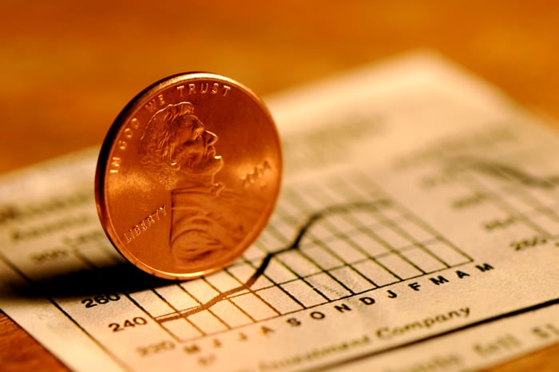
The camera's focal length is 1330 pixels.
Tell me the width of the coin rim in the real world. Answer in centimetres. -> Best guess: 2 cm.
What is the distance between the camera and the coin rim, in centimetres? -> I'd say 12 cm.
